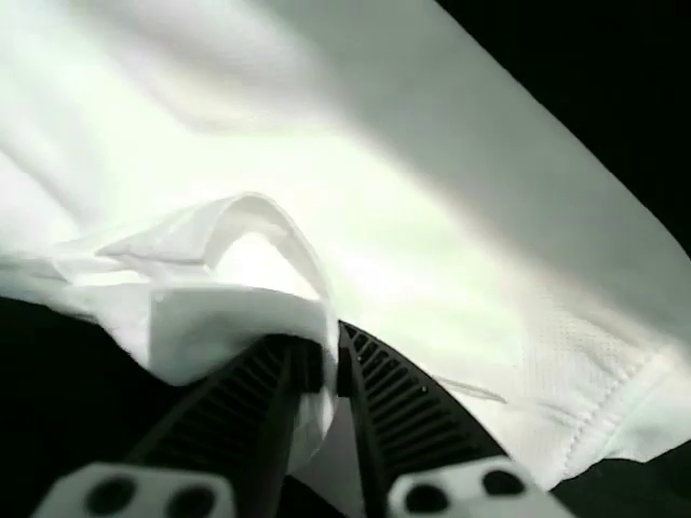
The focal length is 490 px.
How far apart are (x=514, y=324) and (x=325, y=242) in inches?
2.50

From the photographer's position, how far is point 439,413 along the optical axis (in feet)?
0.30

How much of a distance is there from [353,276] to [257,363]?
0.05 meters

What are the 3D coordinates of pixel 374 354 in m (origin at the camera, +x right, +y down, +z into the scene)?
(0.008, 0.024, 0.116)

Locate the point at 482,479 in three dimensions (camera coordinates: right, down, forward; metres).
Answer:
(0.022, 0.036, 0.077)

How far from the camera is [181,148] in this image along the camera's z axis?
5.50 inches

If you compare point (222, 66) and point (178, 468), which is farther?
point (222, 66)

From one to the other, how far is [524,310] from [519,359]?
0.60 inches

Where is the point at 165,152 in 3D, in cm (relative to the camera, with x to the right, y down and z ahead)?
(-5.0, -2.8, 14.0)

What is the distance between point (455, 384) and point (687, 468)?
0.11 meters

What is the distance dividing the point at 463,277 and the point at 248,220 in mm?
66

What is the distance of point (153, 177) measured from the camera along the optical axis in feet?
0.46

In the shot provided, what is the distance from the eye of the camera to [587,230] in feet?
0.52

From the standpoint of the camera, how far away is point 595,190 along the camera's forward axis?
15.6 cm

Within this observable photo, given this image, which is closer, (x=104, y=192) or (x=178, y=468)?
(x=178, y=468)

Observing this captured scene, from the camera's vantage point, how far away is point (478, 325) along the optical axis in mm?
149

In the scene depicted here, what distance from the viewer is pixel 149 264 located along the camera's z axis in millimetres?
140

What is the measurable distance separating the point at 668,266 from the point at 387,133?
103mm

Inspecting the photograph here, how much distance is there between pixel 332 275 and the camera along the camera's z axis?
0.15 m

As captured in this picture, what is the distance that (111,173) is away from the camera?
0.459 ft
